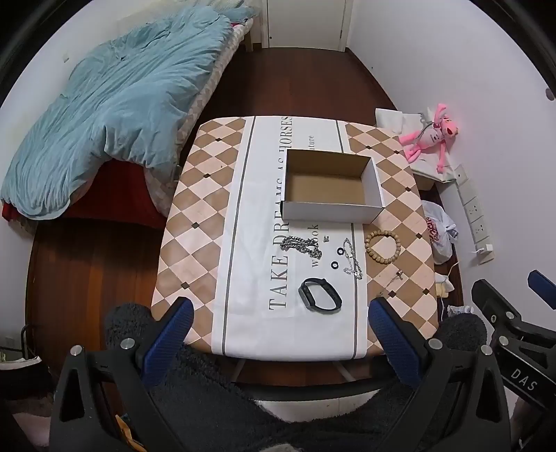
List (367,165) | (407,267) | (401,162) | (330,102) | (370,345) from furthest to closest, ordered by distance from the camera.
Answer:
1. (330,102)
2. (401,162)
3. (367,165)
4. (407,267)
5. (370,345)

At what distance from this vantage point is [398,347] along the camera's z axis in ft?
0.241

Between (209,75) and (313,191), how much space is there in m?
0.660

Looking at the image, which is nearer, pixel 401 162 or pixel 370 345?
pixel 370 345

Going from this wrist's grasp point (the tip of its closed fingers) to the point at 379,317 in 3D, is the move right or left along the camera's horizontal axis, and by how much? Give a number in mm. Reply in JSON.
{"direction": "right", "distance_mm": 51}

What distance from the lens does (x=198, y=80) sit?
1.775 ft

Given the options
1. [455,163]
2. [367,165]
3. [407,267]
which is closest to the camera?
[407,267]

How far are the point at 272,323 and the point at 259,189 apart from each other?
0.263 metres

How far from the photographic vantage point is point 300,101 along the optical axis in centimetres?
123.9

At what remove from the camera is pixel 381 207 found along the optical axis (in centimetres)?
34.1

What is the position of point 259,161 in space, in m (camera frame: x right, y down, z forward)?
(-0.045, -0.170, 0.463)

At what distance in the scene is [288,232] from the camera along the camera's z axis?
1.311ft

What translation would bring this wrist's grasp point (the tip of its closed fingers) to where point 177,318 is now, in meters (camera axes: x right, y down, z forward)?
(-0.048, 0.004, -0.043)

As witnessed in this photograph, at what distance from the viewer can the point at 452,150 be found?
696mm

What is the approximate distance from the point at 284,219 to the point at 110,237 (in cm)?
101.7

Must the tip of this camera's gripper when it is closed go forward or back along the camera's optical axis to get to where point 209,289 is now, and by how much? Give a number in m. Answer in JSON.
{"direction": "forward", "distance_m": 0.230}

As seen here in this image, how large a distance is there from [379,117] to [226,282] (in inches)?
42.75

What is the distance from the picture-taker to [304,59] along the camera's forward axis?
60.74 inches

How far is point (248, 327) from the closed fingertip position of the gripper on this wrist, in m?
0.244

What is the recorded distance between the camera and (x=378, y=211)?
1.155ft

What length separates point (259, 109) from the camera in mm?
1198

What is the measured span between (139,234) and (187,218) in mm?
684

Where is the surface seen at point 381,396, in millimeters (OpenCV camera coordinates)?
(188, 296, 280)

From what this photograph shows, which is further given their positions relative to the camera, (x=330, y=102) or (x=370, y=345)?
(x=330, y=102)

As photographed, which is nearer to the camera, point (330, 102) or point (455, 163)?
point (455, 163)

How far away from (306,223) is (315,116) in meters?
1.066

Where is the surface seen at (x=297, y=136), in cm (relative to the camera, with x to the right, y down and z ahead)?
(4.6, -25.0, 49.4)
